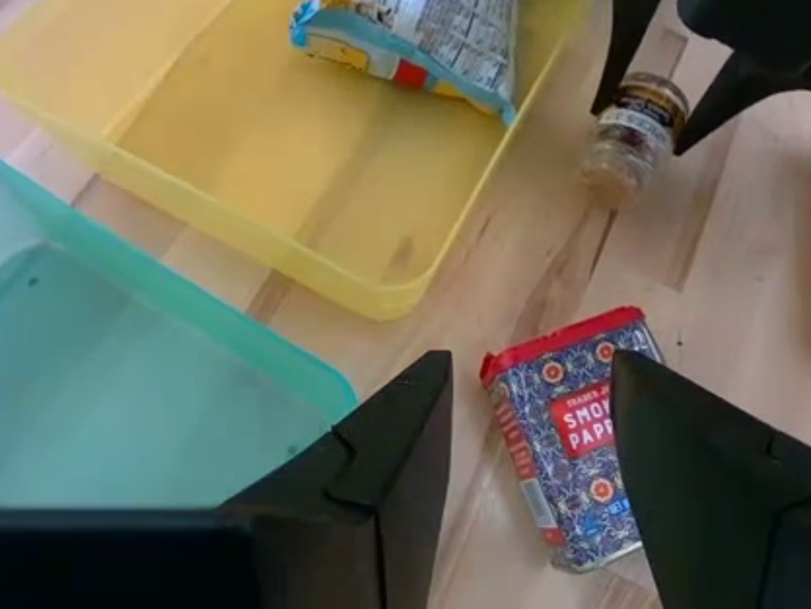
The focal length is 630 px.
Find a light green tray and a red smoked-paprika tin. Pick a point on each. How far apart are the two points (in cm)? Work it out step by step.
Light green tray: at (30, 357), depth ≈ 25.3 cm
Red smoked-paprika tin: at (576, 434), depth ≈ 22.8 cm
Gap in the image plane ≈ 21.9 cm
Depth gap = 25.3 - 22.8 = 2.5 cm
Straight-line distance = √(gap in the image plane² + depth gap²) = √(21.9² + 2.5²) = 22.0 cm
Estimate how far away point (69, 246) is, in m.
0.26
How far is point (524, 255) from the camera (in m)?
0.30
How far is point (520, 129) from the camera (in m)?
0.33
